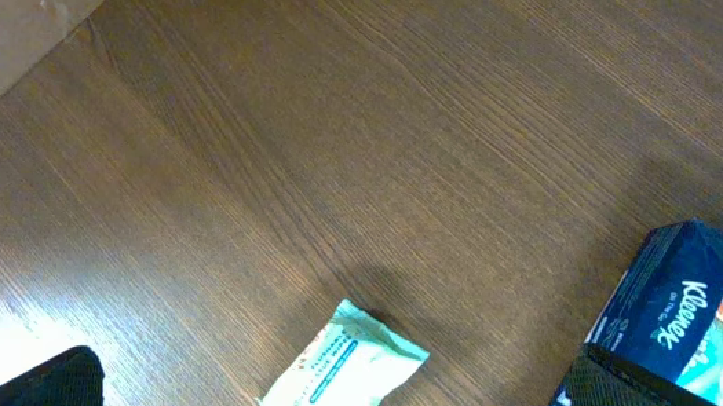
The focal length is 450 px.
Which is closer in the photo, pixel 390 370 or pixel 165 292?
pixel 390 370

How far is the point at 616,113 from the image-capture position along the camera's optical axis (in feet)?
1.16

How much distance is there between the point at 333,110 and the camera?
0.38 metres

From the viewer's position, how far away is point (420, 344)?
32.9 cm

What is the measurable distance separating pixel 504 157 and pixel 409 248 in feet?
0.34

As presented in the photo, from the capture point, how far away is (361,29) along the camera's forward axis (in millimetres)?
393

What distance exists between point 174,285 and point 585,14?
1.332 feet

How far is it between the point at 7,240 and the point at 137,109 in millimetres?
160

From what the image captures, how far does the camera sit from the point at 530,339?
0.32 m

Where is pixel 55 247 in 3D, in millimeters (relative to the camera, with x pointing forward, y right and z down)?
(374, -262, 38)

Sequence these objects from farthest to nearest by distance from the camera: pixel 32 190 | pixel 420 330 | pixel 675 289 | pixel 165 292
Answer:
pixel 32 190
pixel 165 292
pixel 420 330
pixel 675 289

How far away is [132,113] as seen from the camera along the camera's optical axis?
0.40 metres

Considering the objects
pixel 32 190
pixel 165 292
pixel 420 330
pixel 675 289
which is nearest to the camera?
pixel 675 289

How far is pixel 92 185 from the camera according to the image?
38.4 cm

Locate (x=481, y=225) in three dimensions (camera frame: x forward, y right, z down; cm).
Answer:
(34.4, 9.2, 1.7)

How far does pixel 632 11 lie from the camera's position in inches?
14.68

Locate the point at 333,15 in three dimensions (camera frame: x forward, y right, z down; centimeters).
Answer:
(39.9, -2.5, -16.6)

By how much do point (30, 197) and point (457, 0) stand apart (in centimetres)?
41.3

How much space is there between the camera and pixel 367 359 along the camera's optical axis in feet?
0.93

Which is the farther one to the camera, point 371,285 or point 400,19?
point 400,19

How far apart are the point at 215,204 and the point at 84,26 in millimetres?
230

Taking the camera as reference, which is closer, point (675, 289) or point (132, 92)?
point (675, 289)

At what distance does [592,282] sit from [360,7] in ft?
0.97
